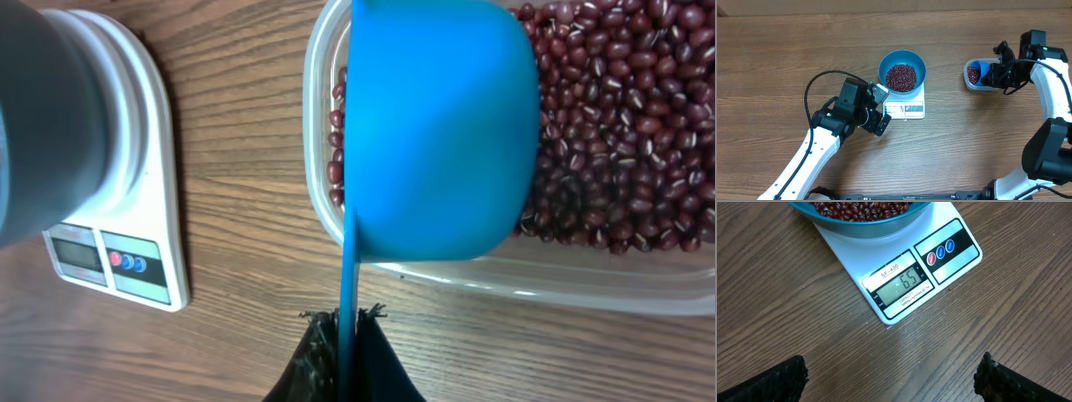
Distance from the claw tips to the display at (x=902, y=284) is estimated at 0.127 metres.
